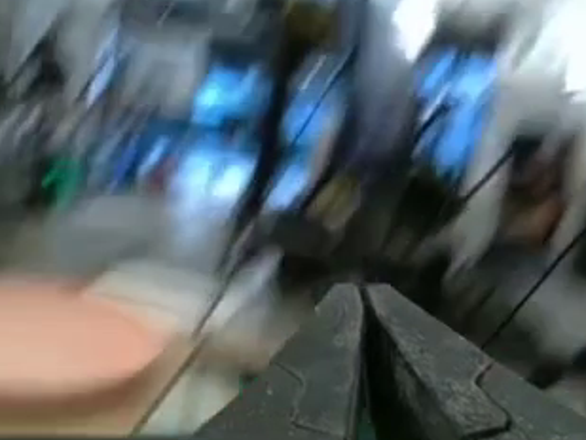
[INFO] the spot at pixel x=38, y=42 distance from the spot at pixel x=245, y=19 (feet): 4.3
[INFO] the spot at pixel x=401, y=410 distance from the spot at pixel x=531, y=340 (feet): 3.6
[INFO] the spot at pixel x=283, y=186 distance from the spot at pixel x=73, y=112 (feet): 10.2
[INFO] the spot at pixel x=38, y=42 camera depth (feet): 12.6
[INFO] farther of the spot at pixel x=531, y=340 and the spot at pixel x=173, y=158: spot at pixel x=173, y=158
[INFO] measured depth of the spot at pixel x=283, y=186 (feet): 3.9
